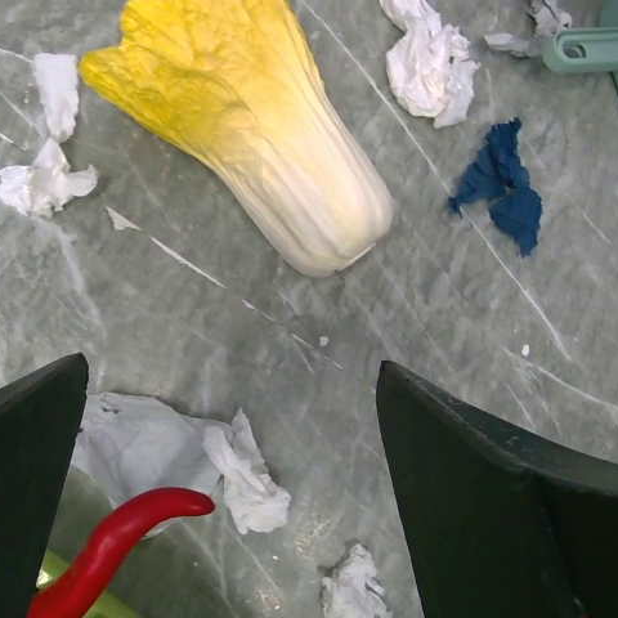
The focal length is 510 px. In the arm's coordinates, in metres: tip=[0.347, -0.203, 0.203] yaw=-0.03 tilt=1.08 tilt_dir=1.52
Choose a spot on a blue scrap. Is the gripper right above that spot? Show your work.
Blue scrap: pixel (497, 177)
Spot straight below the gripper: (232, 395)
Error right in the picture: about 0.186 m
Error up in the picture: about 0.156 m
Picture right, in the arm's axes = (cos(yaw), sin(yaw)) = (cos(-0.03), sin(-0.03)) = (1.000, -0.030)
Picture up, in the arm's axes = (-sin(yaw), cos(yaw)) = (0.030, 1.000)
Move = error right * picture right + error up * picture up = 0.186 * (1.000, -0.030) + 0.156 * (0.030, 1.000) = (0.191, 0.150) m
New position = tip + move = (0.347, -0.203) + (0.191, 0.150) = (0.538, -0.053) m
Distance to move = sqrt(0.191^2 + 0.150^2) = 0.243 m
Lined up (within 0.02 m)? 0.243 >= 0.02, so no
